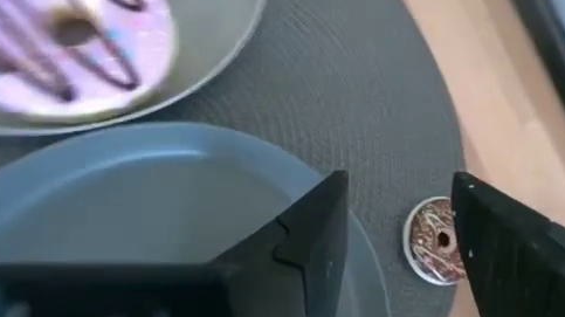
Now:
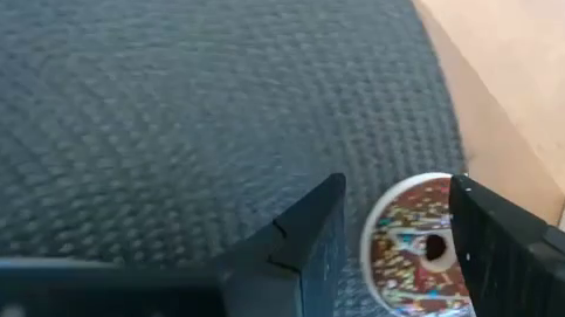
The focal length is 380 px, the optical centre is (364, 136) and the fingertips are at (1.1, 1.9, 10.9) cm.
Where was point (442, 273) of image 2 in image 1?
[448, 253]
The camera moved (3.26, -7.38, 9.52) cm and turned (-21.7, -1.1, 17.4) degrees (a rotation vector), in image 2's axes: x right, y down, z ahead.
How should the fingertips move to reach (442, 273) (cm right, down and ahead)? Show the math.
Same point in image 1: (448, 253)
Lens distortion: small
With the camera's turn undone = (448, 253) rotated by (21.7, 1.1, -17.4) degrees = (462, 77)
Parallax in y = 77 − 273 = -196 px
Pixels from centre = 77 − 136 = -59 px
Depth = (focal length × move down − pixels from centre × move ahead) ÷ parallax = (380 × (-7.38) − (-59) × 9.52) ÷ (-196) = (-2804.4 − (-561.68)) ÷ (-196) = -2242.72 ÷ (-196) = 11.4 cm
Right of the camera = (x − centre x) × depth ÷ focal length = (442 − 364) × 11.4 ÷ 380 = 2.3 cm
Down from the camera = (y − centre y) × depth ÷ focal length = (273 − 136) × 11.4 ÷ 380 = 4.1 cm
From the fingertips = (right, down, depth) − fingertips = (2.3, 4.1, 11.4) − (1.1, 1.9, 10.9) = (1.2, 2.2, 0.5) cm
If I closed now, would that point be between the fingertips? no
